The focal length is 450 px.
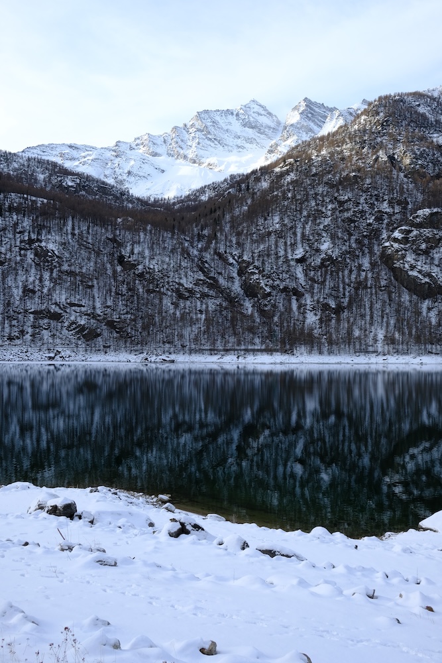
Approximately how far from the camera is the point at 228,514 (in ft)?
61.4

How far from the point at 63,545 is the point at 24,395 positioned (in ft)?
152

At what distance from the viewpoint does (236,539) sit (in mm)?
12172

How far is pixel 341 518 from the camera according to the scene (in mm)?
18359

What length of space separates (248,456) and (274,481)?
16.9ft

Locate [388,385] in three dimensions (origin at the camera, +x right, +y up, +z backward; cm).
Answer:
(2416, -778, -6531)

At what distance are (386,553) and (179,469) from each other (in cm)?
1505

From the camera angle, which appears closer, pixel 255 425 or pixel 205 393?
pixel 255 425

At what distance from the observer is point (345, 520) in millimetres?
18062

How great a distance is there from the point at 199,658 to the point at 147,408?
133 ft

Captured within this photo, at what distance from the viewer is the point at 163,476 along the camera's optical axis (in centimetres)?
2442

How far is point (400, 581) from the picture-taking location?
991cm

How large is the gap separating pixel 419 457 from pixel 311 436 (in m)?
7.88

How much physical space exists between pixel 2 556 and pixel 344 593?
23.3 feet

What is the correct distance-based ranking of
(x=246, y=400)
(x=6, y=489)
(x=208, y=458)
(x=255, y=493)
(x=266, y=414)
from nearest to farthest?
(x=6, y=489) < (x=255, y=493) < (x=208, y=458) < (x=266, y=414) < (x=246, y=400)

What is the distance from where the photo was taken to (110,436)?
33.3m

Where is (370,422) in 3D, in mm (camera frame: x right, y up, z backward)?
(12440, -7603, -37812)

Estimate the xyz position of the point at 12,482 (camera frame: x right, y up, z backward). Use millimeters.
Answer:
(-10407, -7516, -22594)

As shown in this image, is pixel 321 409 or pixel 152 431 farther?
pixel 321 409

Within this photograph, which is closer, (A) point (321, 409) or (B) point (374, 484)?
(B) point (374, 484)

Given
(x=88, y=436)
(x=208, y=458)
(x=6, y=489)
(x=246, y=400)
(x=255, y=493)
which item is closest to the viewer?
(x=6, y=489)

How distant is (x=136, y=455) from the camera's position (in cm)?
2852

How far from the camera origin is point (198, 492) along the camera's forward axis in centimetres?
2181
